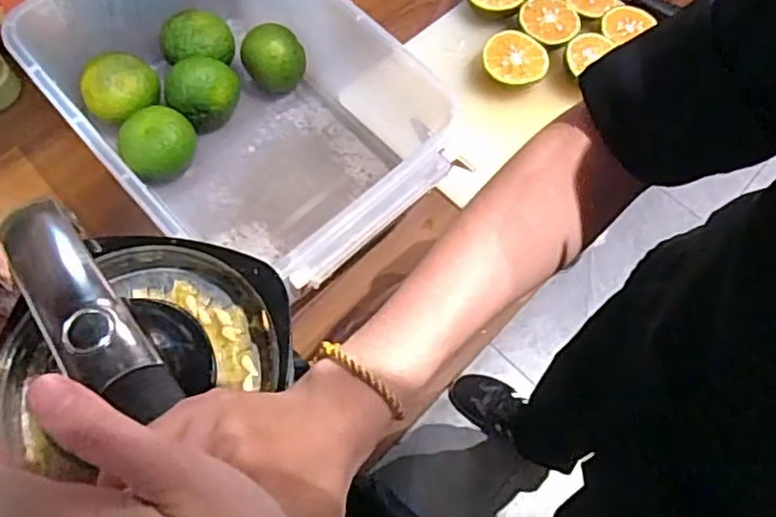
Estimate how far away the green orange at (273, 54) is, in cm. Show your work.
Edges: (273, 22), (273, 94)
Actual span ≈ 7.7 cm
Apparent span = 94 - 22 = 72 px
Focal length ≈ 640 px
Distance from the camera = focal length * actual span / apparent span = 640 * 7.7 / 72 = 68.4 cm
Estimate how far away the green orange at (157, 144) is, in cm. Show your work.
Edges: (117, 143), (197, 143)
Actual span ≈ 8.0 cm
Apparent span = 197 - 117 = 80 px
Distance from the camera = focal length * actual span / apparent span = 640 * 8.0 / 80 = 64.0 cm
